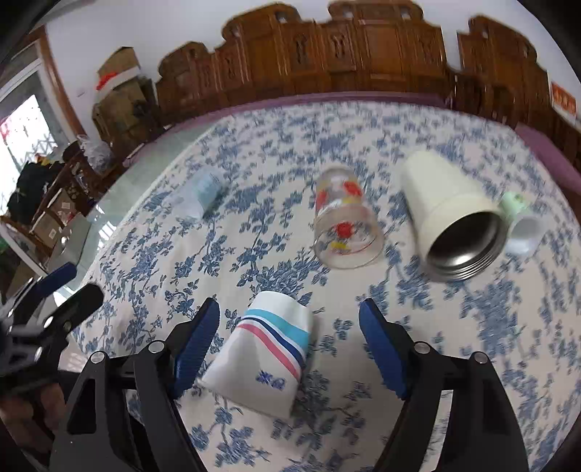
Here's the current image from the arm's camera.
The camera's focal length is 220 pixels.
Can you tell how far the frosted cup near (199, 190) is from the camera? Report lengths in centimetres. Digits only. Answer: 31.0
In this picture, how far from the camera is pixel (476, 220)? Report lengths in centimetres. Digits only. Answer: 16.6
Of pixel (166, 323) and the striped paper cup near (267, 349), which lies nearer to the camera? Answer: striped paper cup near (267, 349)
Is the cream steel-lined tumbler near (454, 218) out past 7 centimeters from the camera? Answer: Yes
